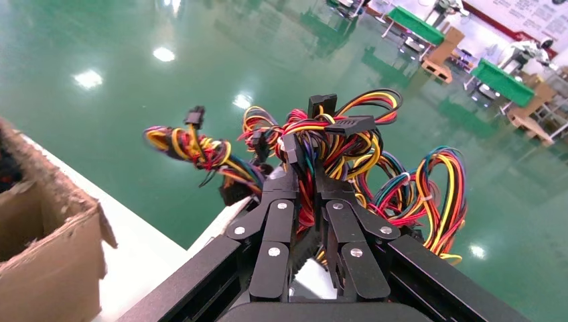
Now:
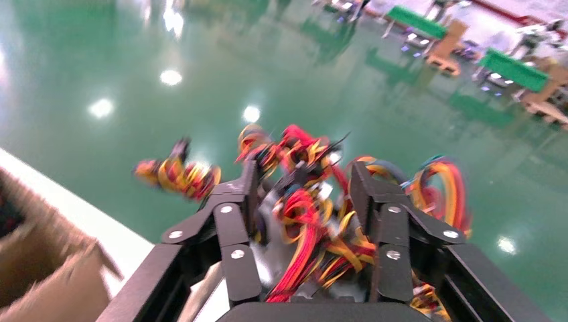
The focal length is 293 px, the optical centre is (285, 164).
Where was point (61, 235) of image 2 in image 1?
[62, 194]
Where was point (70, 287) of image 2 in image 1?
[69, 247]
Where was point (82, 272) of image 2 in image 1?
[83, 233]
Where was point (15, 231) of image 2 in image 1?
[12, 187]
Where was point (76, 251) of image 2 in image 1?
[75, 212]
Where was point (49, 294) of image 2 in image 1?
[49, 251]
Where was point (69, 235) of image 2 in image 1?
[71, 195]
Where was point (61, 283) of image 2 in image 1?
[61, 241]
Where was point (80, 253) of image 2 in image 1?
[82, 214]
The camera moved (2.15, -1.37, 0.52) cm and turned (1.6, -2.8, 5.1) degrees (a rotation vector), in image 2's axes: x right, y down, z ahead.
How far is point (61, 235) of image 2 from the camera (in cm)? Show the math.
In image 1: (62, 194)
Lens distortion: small
With the camera's turn undone = (62, 194) rotated by (-1.6, 2.8, -5.1) degrees = (87, 220)
Parallax in x = 87 - 61 = 26 px
Pixels from centre = 87 - 285 = -198 px
Depth = (focal length * move right - pixels from centre * move ahead) / parallax = (293 * 2.15 - (-198) * 0.52) / 26 = (629.95 - (-102.96)) / 26 = 732.91 / 26 = 28.2 cm
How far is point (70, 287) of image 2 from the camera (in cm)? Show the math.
In image 1: (69, 247)
Lens distortion: small
With the camera's turn undone = (69, 247) rotated by (-1.6, 2.8, -5.1) degrees = (97, 271)
Parallax in x = 97 - 70 = 27 px
Pixels from centre = 97 - 285 = -188 px
Depth = (focal length * move right - pixels from centre * move ahead) / parallax = (293 * 2.15 - (-188) * 0.52) / 27 = (629.95 - (-97.76)) / 27 = 727.71 / 27 = 27.0 cm
